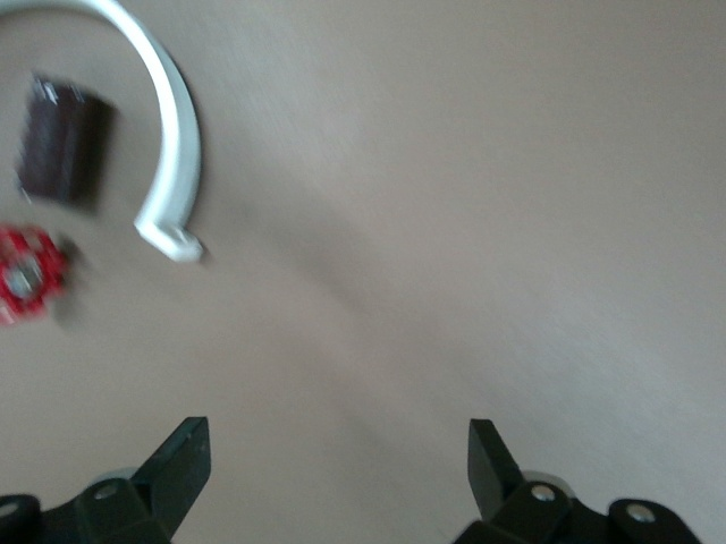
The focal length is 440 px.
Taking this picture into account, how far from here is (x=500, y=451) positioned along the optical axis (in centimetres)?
12.6

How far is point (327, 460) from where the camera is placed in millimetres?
270

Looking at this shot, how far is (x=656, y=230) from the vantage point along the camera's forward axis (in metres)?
0.24

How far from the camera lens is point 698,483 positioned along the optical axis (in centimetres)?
26.4

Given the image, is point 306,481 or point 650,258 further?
point 306,481

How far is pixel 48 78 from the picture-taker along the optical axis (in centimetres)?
24.2

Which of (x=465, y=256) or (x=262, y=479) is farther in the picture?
(x=262, y=479)

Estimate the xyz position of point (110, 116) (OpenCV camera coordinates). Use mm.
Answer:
(-143, -90, 243)

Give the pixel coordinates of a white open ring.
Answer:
(170, 136)

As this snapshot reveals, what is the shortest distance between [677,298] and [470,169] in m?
0.14

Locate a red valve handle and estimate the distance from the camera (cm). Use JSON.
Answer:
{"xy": [23, 278], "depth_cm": 22.6}

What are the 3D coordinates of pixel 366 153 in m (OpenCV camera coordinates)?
(0.000, -0.068, 0.242)

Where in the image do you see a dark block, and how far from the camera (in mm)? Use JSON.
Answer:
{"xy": [64, 142], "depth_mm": 224}

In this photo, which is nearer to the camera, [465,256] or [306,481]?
[465,256]

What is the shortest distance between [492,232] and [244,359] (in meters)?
0.16

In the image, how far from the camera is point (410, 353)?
0.845 feet

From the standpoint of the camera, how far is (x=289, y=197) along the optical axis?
0.25 m

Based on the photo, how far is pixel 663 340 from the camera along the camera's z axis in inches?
9.90

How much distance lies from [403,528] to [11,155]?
32.2 centimetres

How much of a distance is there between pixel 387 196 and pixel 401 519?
0.654 ft
